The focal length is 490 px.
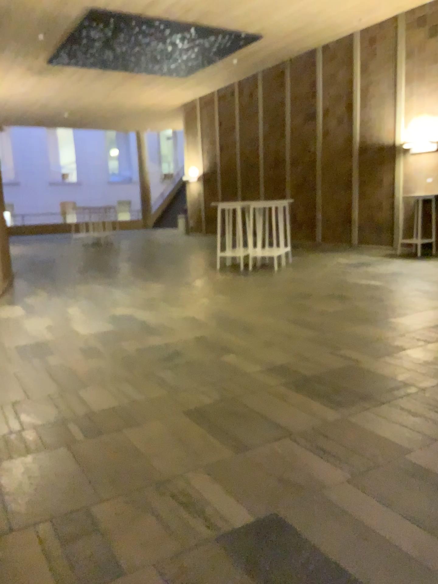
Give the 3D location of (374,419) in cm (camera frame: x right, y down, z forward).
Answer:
(85, 73, 267)

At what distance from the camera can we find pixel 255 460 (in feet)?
7.52

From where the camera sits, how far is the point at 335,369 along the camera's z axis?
3443mm

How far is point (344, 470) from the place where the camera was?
2188 mm

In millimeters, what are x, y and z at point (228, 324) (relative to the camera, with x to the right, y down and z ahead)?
(98, 374, 4777)

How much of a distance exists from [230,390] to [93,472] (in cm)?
115

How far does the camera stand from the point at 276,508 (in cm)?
192

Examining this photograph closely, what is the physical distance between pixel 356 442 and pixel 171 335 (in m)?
2.37

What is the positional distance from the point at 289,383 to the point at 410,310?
2.18m

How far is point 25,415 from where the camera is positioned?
9.48 feet

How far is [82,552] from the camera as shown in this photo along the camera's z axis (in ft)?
5.67

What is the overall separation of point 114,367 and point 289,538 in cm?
224

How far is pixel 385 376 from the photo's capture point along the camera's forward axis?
129 inches

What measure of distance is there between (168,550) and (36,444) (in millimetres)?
1103

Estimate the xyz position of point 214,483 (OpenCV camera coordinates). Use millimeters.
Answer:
(-16, 854, 2115)

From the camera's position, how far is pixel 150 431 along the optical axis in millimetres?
2633

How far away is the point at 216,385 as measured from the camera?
327 centimetres

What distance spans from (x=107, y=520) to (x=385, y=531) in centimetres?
104
